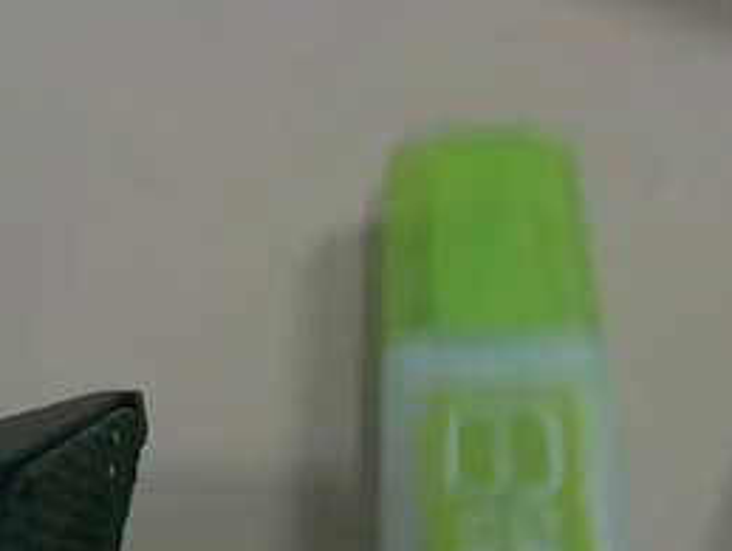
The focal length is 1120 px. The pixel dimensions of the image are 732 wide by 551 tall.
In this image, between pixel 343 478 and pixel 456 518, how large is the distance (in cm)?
2.8

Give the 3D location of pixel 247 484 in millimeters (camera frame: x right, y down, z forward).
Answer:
(-14, 24, 129)

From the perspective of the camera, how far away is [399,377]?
0.116 metres

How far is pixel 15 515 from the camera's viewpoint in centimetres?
7.4

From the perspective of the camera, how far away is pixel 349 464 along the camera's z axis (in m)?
0.131

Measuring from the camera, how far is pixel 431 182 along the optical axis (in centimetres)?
13.1

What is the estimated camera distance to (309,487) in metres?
0.129

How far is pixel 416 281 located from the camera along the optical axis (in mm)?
123

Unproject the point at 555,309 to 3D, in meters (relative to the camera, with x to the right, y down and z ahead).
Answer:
(0.020, 0.004, 0.119)

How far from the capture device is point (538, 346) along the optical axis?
115 mm

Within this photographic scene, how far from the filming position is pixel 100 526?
0.094 metres

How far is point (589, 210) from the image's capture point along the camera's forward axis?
154 millimetres

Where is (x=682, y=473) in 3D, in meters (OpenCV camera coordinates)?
(0.037, 0.023, 0.127)
